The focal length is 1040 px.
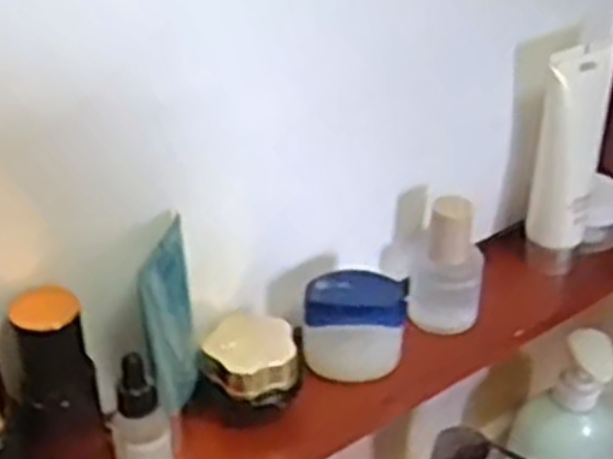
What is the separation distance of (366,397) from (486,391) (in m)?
0.328

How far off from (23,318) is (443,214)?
26.3 cm

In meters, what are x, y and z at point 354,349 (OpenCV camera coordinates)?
(0.027, 0.069, 0.592)

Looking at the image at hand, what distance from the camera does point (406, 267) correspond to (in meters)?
0.669

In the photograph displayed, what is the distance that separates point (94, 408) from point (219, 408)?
0.074 meters

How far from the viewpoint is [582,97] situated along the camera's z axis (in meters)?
0.671

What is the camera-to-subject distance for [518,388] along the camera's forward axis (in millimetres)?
905

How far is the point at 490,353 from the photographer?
2.174 ft

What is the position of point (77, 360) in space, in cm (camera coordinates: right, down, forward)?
(-11.2, 6.5, 51.2)

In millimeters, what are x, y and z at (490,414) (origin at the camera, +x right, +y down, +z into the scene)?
(165, 166, 912)

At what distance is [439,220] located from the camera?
635mm

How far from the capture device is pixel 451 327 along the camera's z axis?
0.653 meters

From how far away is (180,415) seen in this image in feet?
1.853

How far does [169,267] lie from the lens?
0.530 m

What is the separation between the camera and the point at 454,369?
65.3cm

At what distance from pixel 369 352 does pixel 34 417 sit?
0.190m
